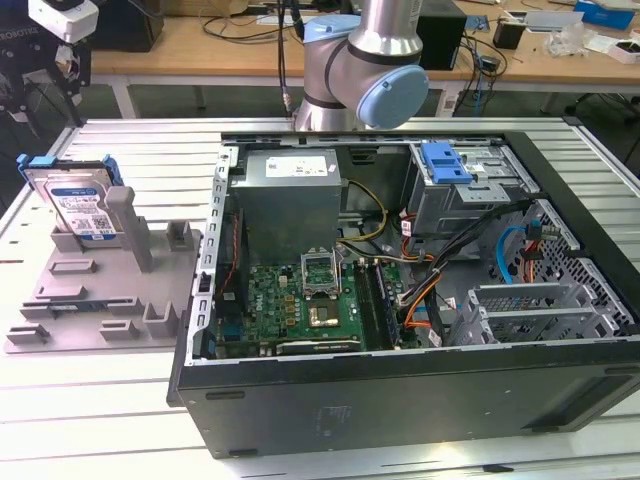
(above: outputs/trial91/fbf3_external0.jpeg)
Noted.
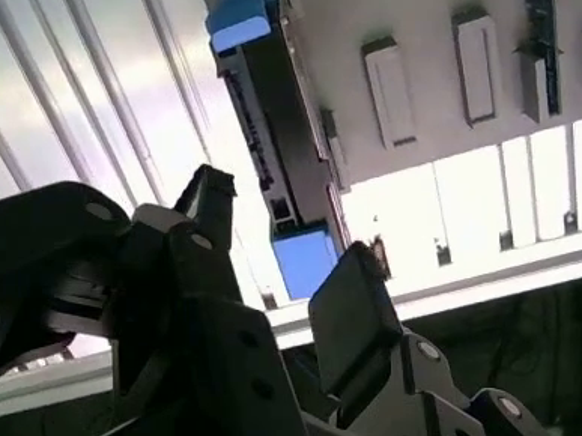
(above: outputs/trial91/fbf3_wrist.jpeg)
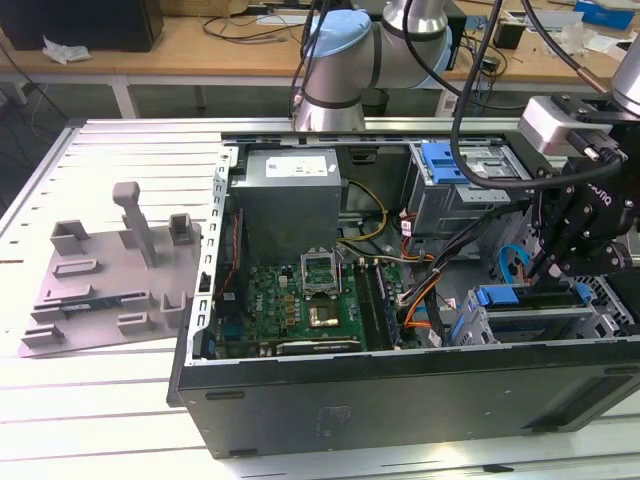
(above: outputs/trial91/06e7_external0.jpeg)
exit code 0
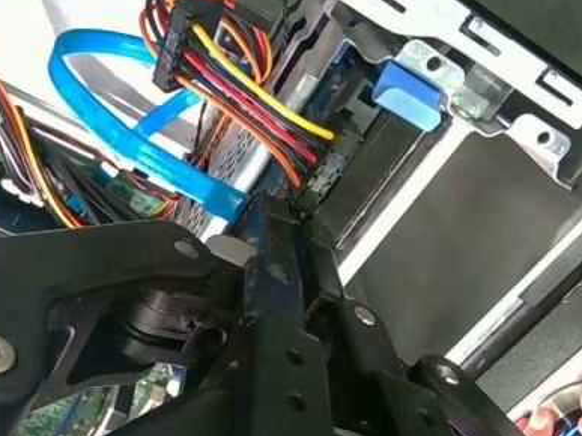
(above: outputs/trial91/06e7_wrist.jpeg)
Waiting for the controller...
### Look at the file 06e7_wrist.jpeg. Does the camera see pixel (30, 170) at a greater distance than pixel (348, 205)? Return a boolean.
true

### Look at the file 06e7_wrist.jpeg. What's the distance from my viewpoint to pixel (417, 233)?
That's 10.6 in.

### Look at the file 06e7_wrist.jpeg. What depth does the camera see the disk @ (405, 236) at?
The disk @ (405, 236) sits about 11.0 in away.

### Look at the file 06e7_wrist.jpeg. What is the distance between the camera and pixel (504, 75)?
The camera is 5.5 in from pixel (504, 75).

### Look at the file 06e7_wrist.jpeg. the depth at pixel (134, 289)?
Pixel (134, 289) sits about 3.8 in away.

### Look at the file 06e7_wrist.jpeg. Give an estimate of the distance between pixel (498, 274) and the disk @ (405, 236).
I get 3.7 in.

